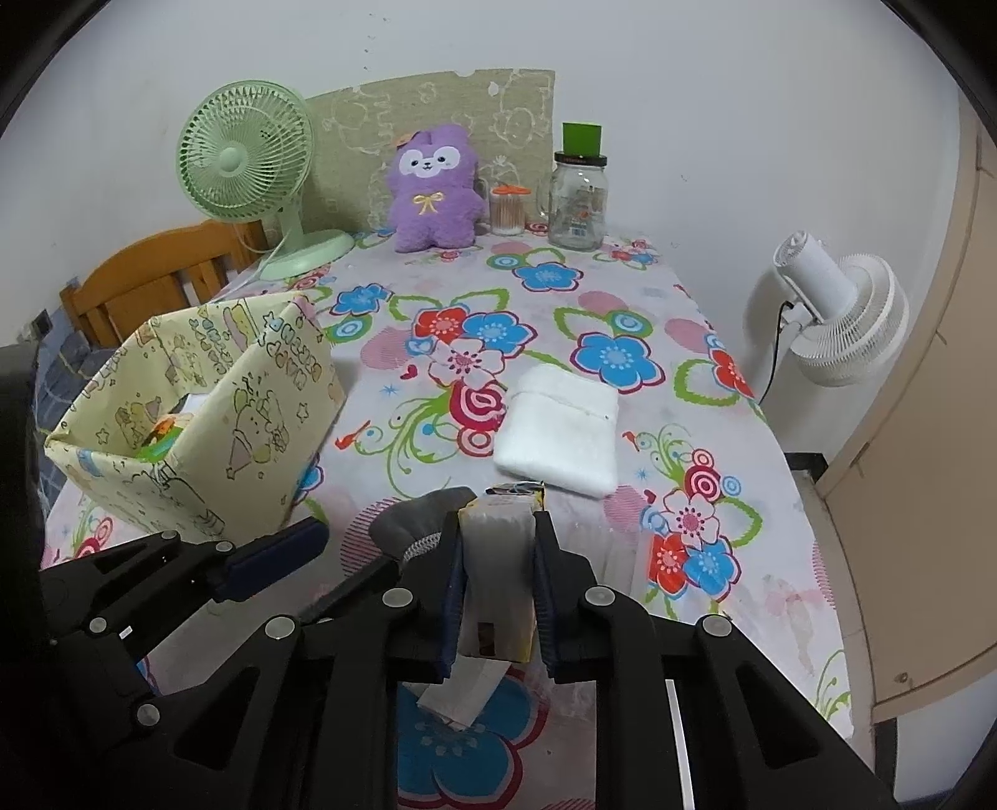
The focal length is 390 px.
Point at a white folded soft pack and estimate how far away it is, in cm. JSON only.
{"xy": [561, 437], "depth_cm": 22.2}
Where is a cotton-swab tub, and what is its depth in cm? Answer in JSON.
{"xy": [508, 212], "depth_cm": 52.2}
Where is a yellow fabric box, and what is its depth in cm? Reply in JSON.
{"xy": [248, 424], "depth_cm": 17.2}
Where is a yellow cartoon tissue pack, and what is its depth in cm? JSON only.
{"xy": [498, 561], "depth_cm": 10.6}
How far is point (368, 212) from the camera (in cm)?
59.6
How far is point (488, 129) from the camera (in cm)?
48.7
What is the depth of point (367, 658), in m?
0.061
